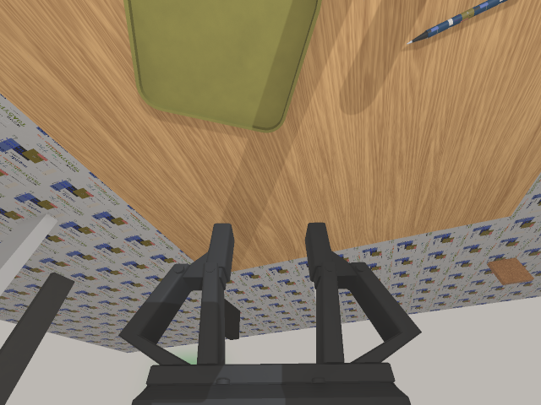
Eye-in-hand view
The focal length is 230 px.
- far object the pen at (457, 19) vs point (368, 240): point (368, 240)
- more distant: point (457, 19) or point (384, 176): point (384, 176)
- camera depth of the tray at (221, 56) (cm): 33.2
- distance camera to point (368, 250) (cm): 215.3
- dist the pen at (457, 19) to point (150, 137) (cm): 49.8
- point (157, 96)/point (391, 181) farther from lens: point (391, 181)
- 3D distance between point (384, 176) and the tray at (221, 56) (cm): 40.3
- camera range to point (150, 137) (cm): 42.3
